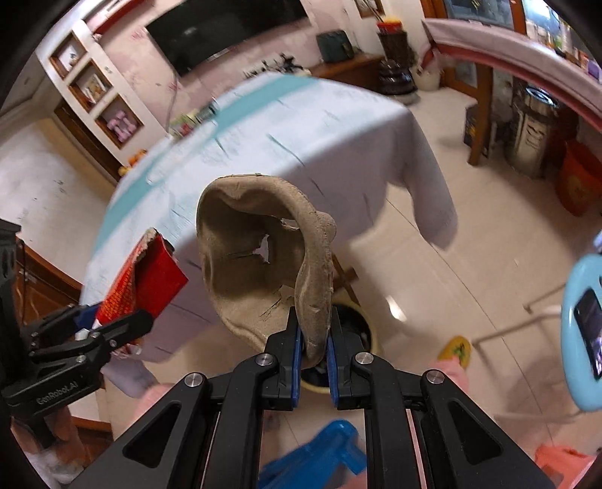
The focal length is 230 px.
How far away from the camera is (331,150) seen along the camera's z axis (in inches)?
9.99

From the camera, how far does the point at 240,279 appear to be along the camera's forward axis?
0.538 feet

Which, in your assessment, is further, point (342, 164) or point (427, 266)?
point (427, 266)

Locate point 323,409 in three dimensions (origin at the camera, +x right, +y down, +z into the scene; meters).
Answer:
(0.046, 0.528, 0.676)

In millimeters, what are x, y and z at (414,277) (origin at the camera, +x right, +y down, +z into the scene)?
(401, 78, 818)

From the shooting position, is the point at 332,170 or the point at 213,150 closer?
the point at 332,170

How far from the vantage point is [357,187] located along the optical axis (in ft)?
1.022

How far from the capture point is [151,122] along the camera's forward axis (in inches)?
49.38

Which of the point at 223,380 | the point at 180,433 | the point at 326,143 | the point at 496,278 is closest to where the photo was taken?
the point at 180,433

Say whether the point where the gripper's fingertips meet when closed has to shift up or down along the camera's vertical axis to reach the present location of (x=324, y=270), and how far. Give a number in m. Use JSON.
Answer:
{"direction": "up", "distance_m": 0.031}

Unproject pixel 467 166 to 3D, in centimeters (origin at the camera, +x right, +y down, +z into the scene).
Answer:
(86.5, -50.1, 97.4)

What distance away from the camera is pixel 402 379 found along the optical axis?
0.071m

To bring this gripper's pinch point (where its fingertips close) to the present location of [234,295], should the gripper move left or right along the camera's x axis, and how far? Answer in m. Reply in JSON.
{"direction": "left", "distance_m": 0.057}

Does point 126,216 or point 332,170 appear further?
point 126,216

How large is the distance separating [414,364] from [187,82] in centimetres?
227.2

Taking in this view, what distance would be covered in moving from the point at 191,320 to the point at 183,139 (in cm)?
43.5

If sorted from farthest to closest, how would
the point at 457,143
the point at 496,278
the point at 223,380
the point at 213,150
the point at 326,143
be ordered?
1. the point at 457,143
2. the point at 496,278
3. the point at 213,150
4. the point at 326,143
5. the point at 223,380

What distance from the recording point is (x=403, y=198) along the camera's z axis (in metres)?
1.005

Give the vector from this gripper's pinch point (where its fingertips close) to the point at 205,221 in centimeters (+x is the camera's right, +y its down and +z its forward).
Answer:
(-6.8, -6.0, 0.8)

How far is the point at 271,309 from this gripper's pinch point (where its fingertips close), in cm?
3.9

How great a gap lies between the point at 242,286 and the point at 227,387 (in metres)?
0.100

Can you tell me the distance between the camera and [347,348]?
88mm

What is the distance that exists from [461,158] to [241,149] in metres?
1.265

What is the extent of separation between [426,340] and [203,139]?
34.33 inches

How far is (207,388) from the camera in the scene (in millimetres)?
67

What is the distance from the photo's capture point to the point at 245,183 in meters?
0.101

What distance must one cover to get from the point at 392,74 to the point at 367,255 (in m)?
1.499
